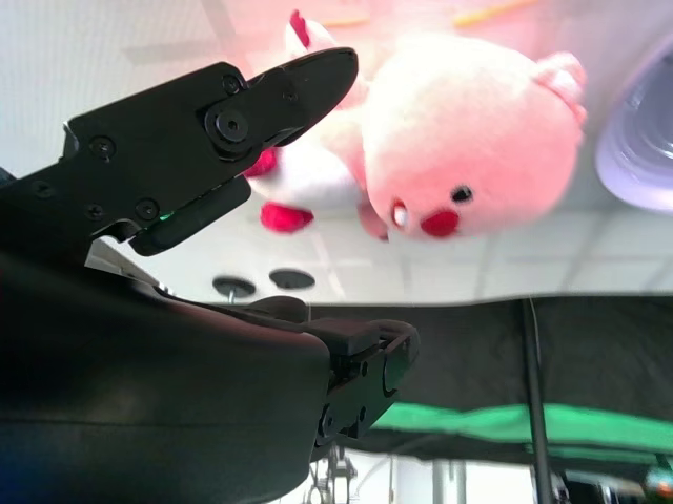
As far as I can tell, the spot at pixel (87,188) is 6.6 cm from the camera.
As far as I can tell, the spot at pixel (165,33) is 23.2 cm from the camera.
As far as I can tell, the spot at pixel (552,381) is 69.4 cm from the camera.
As far as I can tell, the spot at pixel (508,238) is 39.6 cm from the camera.
As far as I can tell, the spot at pixel (618,19) is 20.8 cm from the camera.
